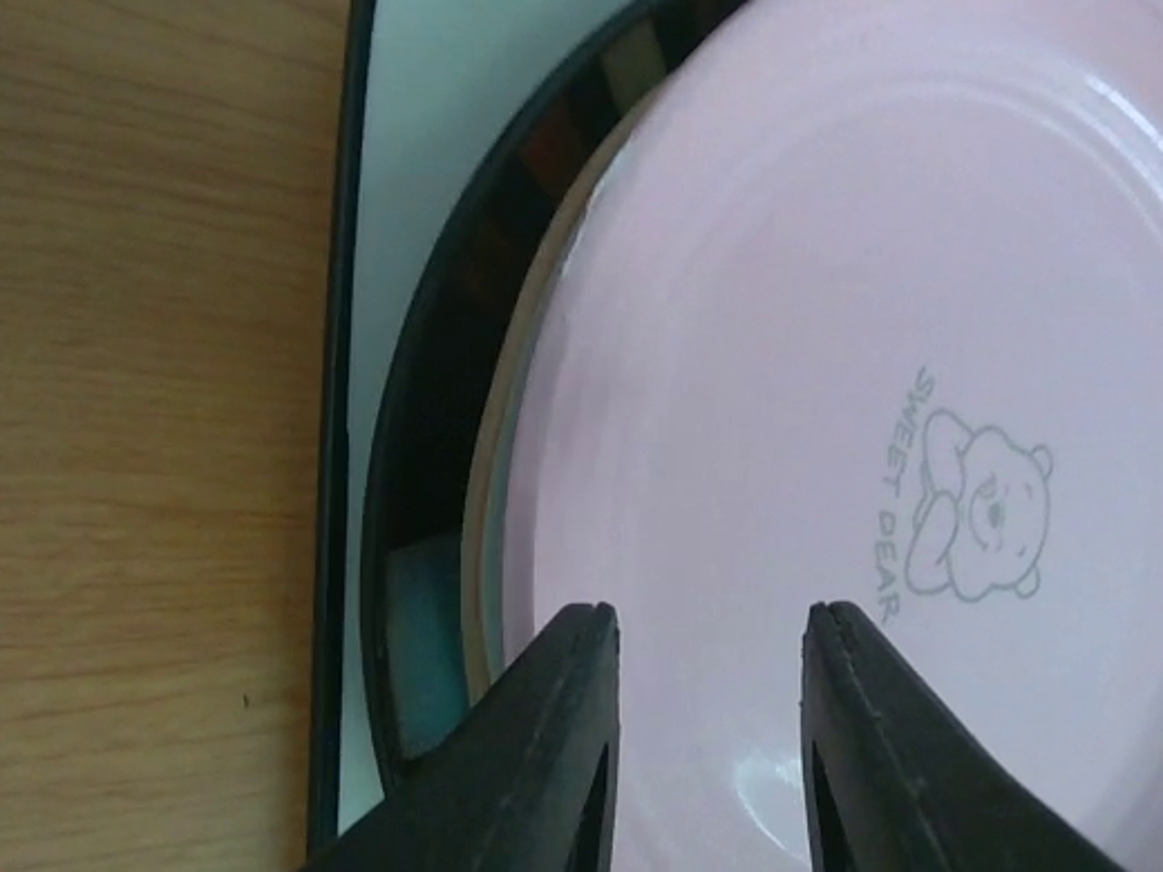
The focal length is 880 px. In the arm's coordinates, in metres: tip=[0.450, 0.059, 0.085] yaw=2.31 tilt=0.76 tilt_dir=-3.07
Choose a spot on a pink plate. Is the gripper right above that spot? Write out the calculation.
Pink plate: at (953, 325)
Spot straight below the gripper: (506, 581)
Offset right in the image ≈ 0.072 m
Offset up in the image ≈ 0.046 m
Image right, in the arm's axes = (cos(yaw), sin(yaw)) = (cos(2.31), sin(2.31)) = (-0.674, 0.739)
Image up, in the arm's axes = (-sin(yaw), cos(yaw)) = (-0.739, -0.674)
Move = offset right · image right + offset up · image up = 0.072 · (-0.674, 0.739) + 0.046 · (-0.739, -0.674) = (-0.083, 0.022) m
New position = tip + move = (0.450, 0.059) + (-0.083, 0.022) = (0.367, 0.081) m
Length of the move = √((-0.083)² + 0.022²) = 0.086 m
Lined up (within 0.02 m)? 0.086 ≥ 0.02, so no
